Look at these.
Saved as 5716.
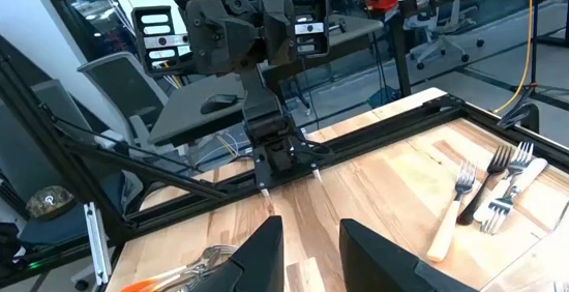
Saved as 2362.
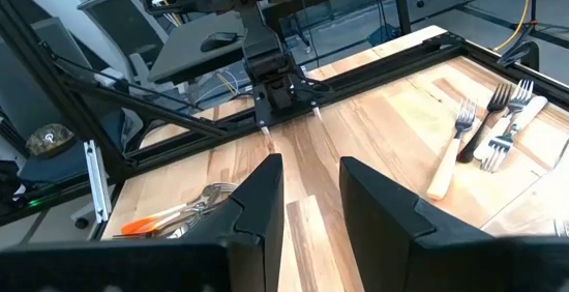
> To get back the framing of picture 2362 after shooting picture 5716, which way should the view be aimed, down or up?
down
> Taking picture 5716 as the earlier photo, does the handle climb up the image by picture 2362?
yes
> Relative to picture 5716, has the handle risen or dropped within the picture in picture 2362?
risen
